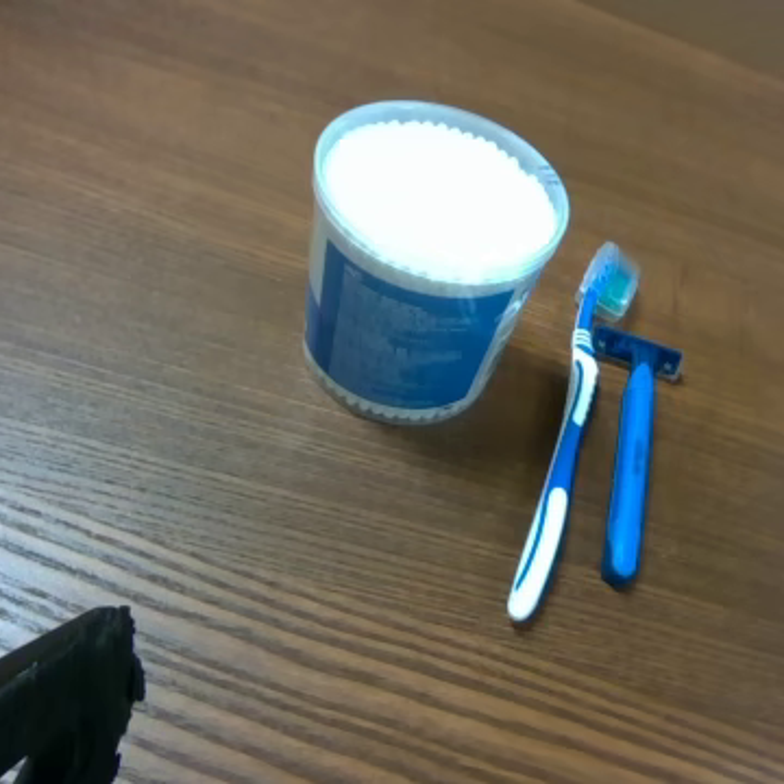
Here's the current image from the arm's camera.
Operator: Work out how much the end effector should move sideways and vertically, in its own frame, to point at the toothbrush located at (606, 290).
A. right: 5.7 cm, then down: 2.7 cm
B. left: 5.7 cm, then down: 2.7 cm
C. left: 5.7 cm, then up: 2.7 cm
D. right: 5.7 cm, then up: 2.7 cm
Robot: A
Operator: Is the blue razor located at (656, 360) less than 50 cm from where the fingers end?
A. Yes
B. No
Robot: A
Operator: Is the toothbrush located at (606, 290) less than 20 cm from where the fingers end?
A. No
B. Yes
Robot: A
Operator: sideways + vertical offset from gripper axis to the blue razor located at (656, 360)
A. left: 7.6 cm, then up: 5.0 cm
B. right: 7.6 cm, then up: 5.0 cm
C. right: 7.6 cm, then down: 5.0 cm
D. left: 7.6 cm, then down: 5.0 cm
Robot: C
